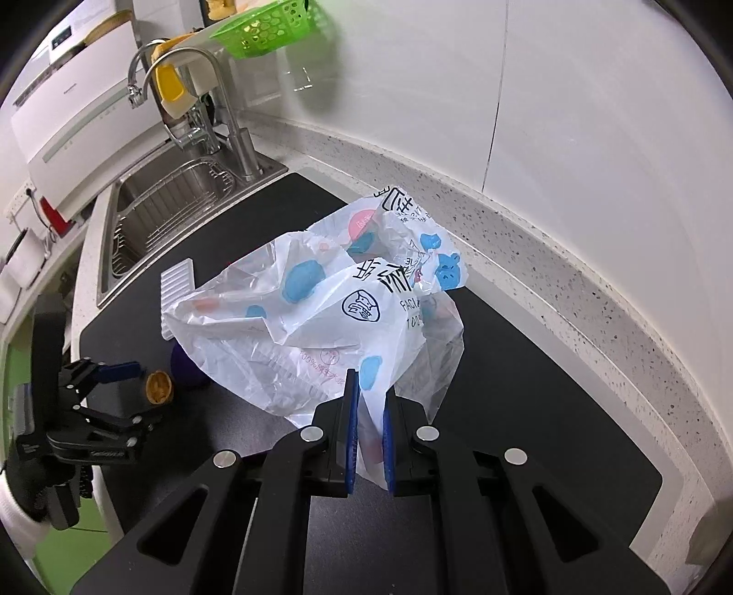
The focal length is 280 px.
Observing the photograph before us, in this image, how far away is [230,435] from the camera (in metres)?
0.199

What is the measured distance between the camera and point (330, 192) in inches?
14.30

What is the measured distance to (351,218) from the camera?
0.142 m

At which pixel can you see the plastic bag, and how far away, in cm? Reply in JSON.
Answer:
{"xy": [330, 311], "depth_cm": 12.1}

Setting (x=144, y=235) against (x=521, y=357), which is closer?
(x=521, y=357)

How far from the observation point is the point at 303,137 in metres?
0.406

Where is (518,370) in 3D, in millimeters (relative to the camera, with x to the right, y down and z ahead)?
(128, 51, 213)

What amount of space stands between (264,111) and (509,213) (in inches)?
21.54

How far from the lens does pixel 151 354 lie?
0.244 metres

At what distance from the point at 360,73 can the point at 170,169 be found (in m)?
0.909

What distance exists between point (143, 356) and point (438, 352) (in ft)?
1.033

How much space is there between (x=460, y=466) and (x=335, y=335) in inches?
3.10

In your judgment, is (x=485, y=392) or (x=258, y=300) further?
(x=485, y=392)

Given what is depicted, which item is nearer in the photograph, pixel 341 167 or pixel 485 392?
pixel 485 392

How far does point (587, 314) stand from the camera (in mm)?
206

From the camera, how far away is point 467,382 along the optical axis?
21.3 centimetres

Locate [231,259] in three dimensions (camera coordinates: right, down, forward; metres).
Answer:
(-0.167, -0.062, 0.308)

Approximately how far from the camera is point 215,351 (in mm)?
124
